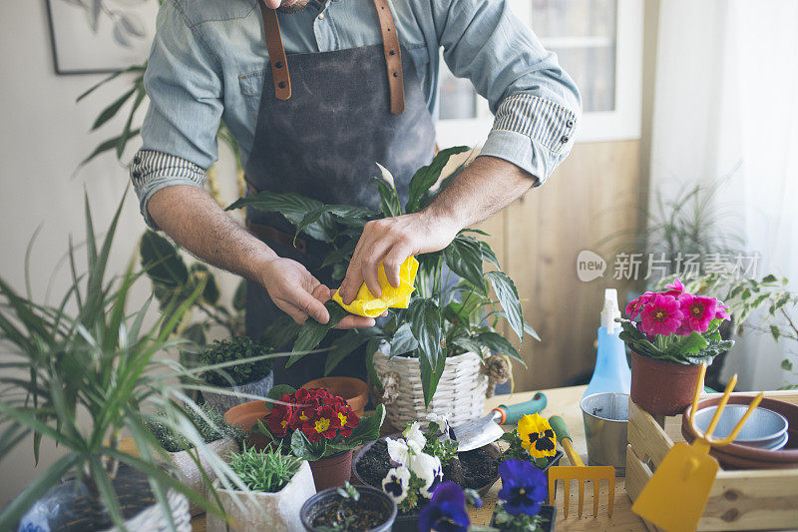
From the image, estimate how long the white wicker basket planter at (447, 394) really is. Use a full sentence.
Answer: The length of the white wicker basket planter at (447, 394) is about 0.18m.
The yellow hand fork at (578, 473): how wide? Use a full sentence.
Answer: A gripper closing on the yellow hand fork at (578, 473) needs an opening of about 0.10m.
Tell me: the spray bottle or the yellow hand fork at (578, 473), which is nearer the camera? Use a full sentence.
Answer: Of the spray bottle and the yellow hand fork at (578, 473), the camera is closer to the yellow hand fork.
